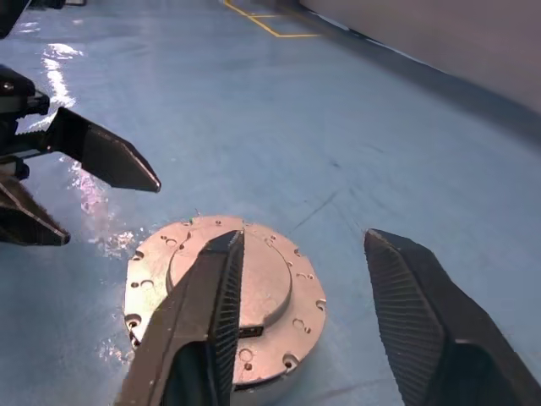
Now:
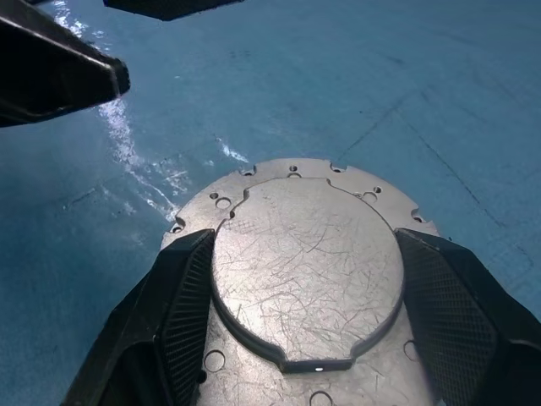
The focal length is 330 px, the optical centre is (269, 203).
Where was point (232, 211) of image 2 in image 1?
moved
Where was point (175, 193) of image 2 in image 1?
hidden
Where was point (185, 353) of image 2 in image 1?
on the gripper
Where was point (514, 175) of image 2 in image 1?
hidden
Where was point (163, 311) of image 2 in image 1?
on the gripper
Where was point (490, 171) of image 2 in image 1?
hidden
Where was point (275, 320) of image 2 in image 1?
hidden
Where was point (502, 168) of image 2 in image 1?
hidden
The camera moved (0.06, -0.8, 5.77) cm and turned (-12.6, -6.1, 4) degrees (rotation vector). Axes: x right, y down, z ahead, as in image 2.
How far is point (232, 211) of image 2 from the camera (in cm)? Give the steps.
Match in image 1: it moved, so can't triangulate
Depth by eye ~ 10.7 cm
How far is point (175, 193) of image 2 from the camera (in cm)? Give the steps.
Match in image 1: hidden, so can't triangulate
Depth by eye ~ 15.1 cm
